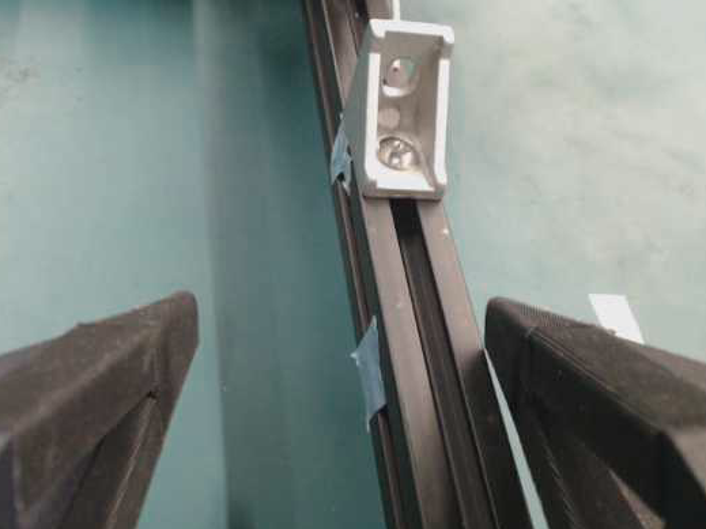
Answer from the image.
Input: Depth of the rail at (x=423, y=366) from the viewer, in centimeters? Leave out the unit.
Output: 16.1
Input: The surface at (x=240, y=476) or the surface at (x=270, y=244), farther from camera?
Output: surface at (x=270, y=244)
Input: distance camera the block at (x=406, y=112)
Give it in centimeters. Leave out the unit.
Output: 20.1
